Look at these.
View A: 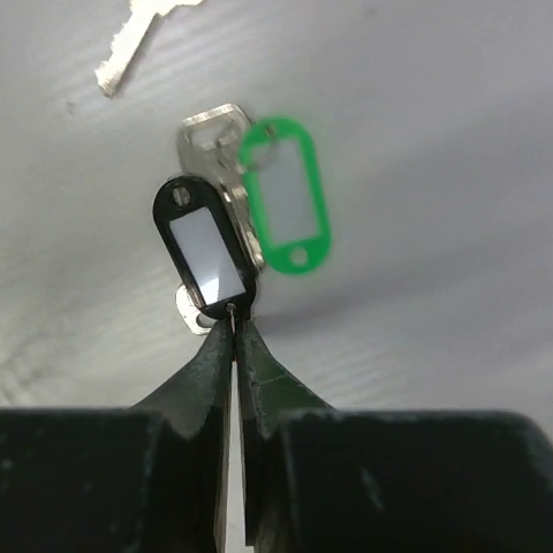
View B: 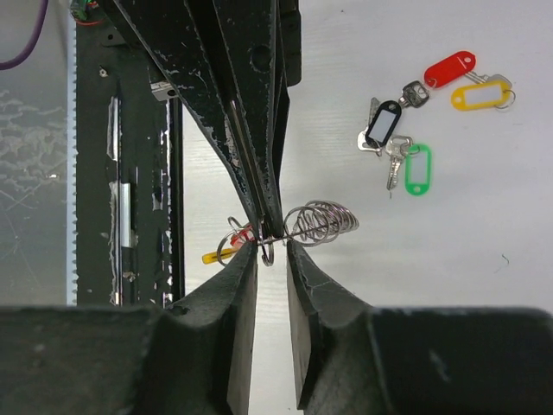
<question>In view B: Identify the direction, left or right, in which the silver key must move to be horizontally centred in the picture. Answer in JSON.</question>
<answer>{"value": "left"}</answer>
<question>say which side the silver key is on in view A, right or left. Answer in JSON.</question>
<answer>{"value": "left"}</answer>
